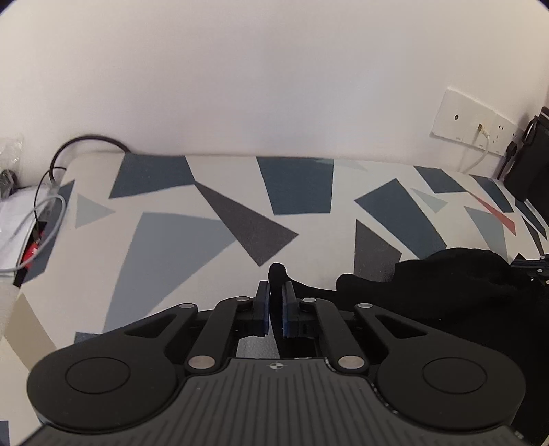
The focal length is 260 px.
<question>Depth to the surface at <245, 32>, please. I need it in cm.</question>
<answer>22.6 cm.</answer>
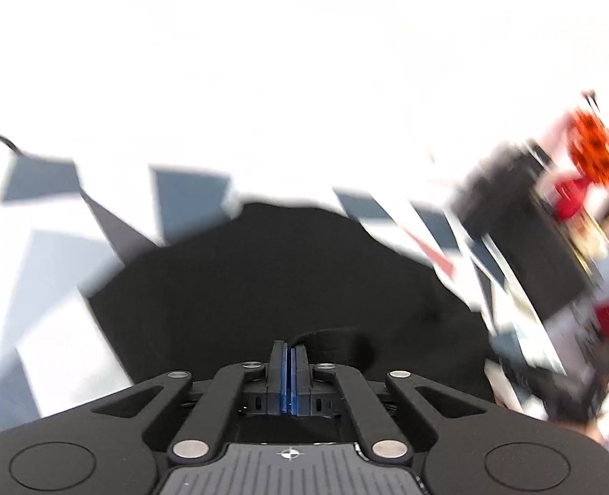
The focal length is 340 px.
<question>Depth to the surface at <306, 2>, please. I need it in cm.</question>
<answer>29.6 cm.</answer>
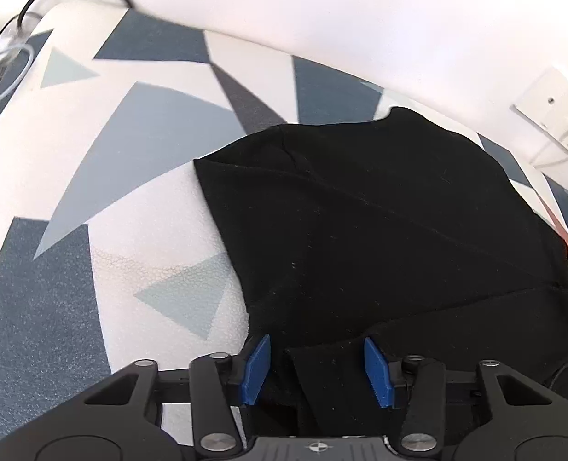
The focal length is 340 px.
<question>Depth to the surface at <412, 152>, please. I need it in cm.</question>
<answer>28.9 cm.</answer>
